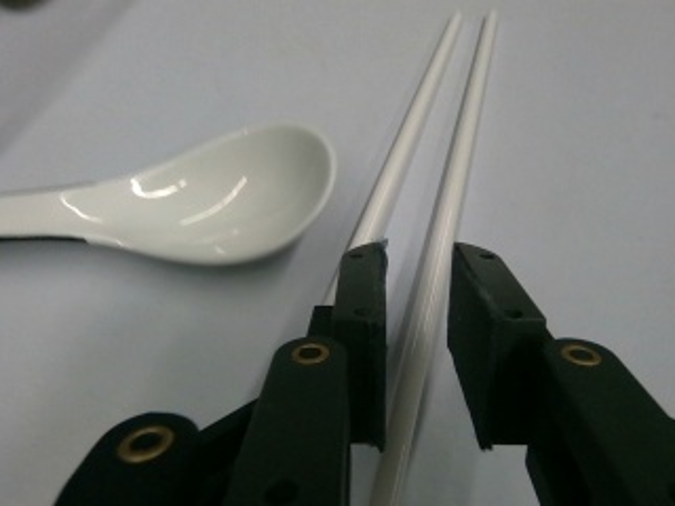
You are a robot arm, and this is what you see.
the point at (254, 260) further than 200 mm from cam
(A) Yes
(B) No
B
Tell me the distance between the camera and the point at (9, 302).
(A) 131 mm
(B) 91 mm
(C) 189 mm
A
Camera-to-point at (1, 266) range?
(A) 73 mm
(B) 253 mm
(C) 136 mm
(D) 39 mm
C
Judge whether the point at (315, 285) lies more than 60 mm away from the camera.
(A) Yes
(B) No
A
need distance the point at (315, 285) to the point at (283, 380)
(A) 42 mm
(B) 68 mm
B
Less than 90 mm from the camera: is that where the point at (53, 60) is?
(A) Yes
(B) No
B
